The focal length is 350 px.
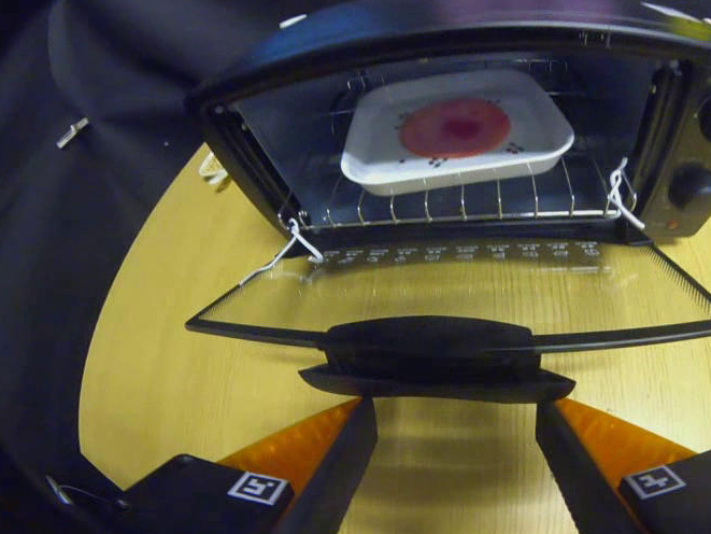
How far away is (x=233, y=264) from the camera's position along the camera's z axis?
341mm

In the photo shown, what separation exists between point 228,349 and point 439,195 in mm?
224

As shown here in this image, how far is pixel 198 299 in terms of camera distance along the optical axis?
33.5cm

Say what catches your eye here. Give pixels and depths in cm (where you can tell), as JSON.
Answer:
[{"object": "door handle", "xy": [435, 336]}, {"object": "toaster oven", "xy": [492, 29]}, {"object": "food tray", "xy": [455, 134], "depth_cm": 22.4}, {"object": "glass door", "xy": [459, 287]}]

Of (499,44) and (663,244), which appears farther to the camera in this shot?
(663,244)

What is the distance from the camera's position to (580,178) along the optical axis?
0.621 feet

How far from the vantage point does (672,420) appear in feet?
0.42

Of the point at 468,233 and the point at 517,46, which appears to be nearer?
the point at 517,46

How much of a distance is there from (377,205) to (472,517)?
24.8 cm

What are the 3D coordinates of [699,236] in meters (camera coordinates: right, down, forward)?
(0.267, -0.028, 0.179)

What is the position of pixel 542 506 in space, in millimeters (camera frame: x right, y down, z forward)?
(93, 164, 138)

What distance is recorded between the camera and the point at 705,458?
4.4 cm

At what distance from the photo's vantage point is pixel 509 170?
0.19 metres

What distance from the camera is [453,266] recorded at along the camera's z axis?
0.25 metres

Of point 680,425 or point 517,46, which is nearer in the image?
point 517,46

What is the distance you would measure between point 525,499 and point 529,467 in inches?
0.97

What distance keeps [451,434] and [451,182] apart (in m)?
0.18

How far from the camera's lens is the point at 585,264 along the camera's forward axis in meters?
0.21
